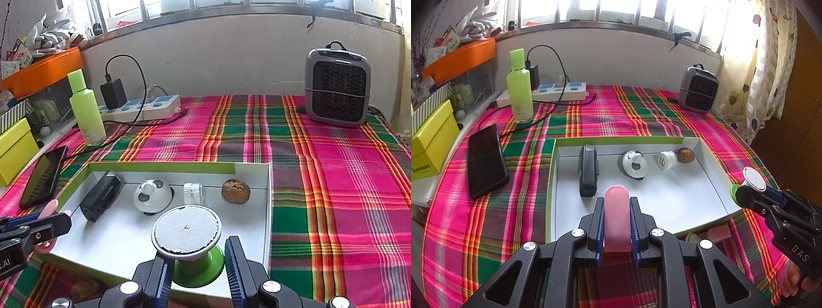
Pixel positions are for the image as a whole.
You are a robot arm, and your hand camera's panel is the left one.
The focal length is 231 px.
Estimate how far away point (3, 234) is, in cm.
11.5
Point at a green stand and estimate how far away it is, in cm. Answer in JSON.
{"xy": [199, 268], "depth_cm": 10.9}
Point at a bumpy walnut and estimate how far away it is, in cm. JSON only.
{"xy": [235, 191], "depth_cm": 22.7}
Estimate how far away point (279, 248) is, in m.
0.194
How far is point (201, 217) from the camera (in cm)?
11.2
